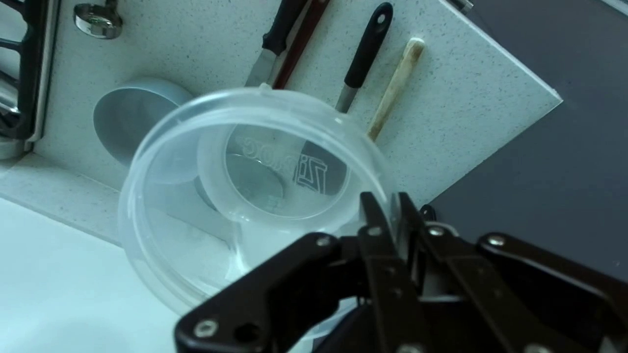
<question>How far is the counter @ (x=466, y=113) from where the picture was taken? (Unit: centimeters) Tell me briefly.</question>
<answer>The camera is separated from the counter @ (x=466, y=113) by 54.3 cm.</answer>
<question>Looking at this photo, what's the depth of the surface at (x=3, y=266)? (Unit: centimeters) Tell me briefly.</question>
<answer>In this image, the depth of the surface at (x=3, y=266) is roughly 57.1 cm.</answer>
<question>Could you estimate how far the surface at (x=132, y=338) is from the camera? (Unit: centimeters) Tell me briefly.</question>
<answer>Seen from the camera, the surface at (x=132, y=338) lies at a depth of 61.2 cm.</answer>
